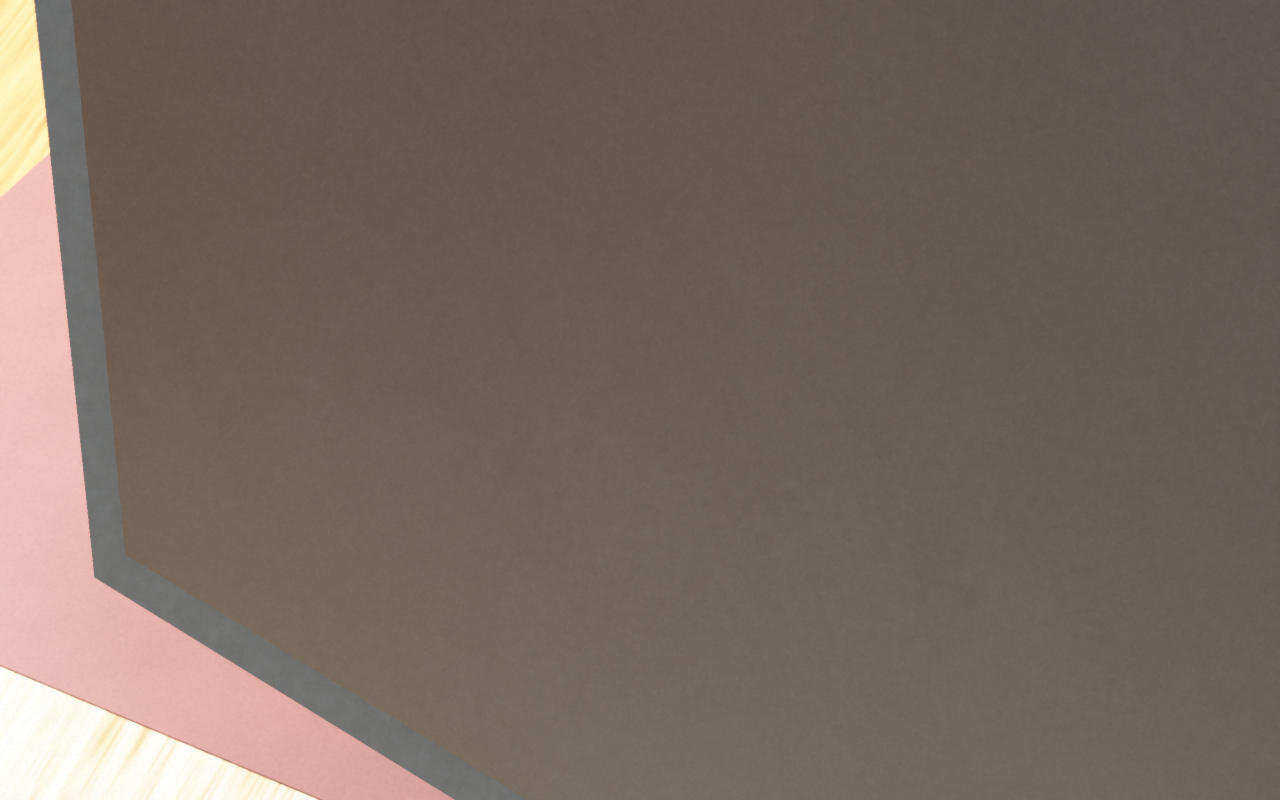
Does the surface at (600, 790) fall at a range of less than 50 inches from the camera? Answer yes or no.
Answer: yes
distance camera the surface at (238, 578)
Answer: 26.9 inches
What distance separates the surface at (224, 142) from the camera?
Answer: 24.5 inches
If I drew a straight line from the surface at (498, 780) to the surface at (238, 578), how long would it be?
Answer: 2.2 inches
